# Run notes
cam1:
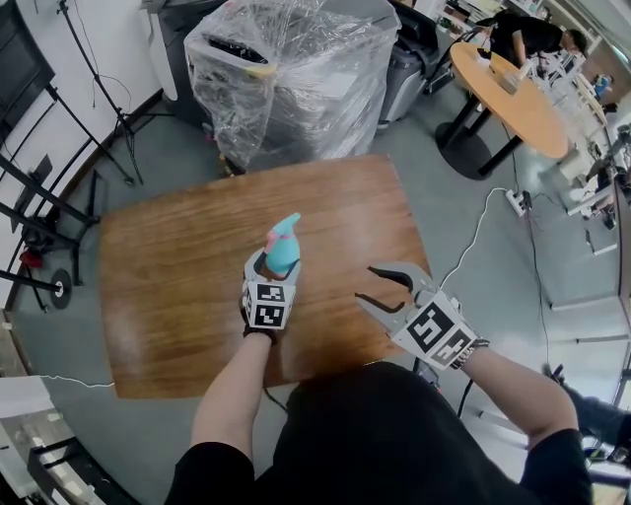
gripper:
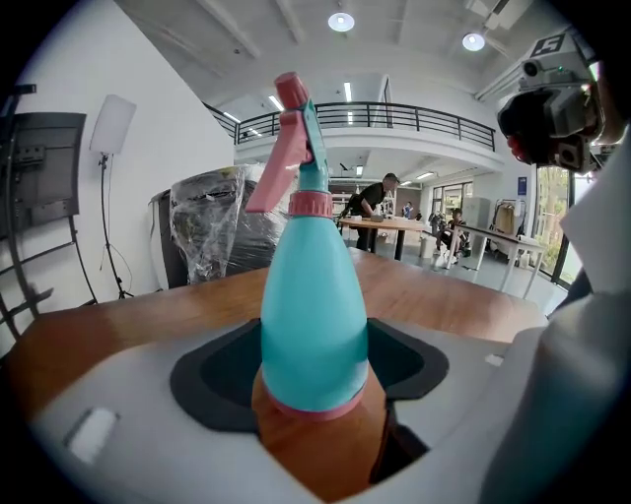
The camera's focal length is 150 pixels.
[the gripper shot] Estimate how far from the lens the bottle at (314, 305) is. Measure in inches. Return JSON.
{"answer_in": 3}
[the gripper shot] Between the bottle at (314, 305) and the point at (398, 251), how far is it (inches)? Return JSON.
{"answer_in": 69}
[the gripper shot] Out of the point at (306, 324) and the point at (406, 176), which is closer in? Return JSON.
{"answer": "point at (306, 324)"}
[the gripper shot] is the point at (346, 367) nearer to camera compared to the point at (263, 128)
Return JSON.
{"answer": true}
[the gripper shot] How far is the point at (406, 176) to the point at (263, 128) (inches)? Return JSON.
{"answer_in": 177}
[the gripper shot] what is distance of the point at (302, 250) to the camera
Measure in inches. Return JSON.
{"answer_in": 3}
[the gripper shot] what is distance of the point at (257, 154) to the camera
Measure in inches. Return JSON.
{"answer_in": 139}
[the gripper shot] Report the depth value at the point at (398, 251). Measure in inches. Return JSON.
{"answer_in": 61}
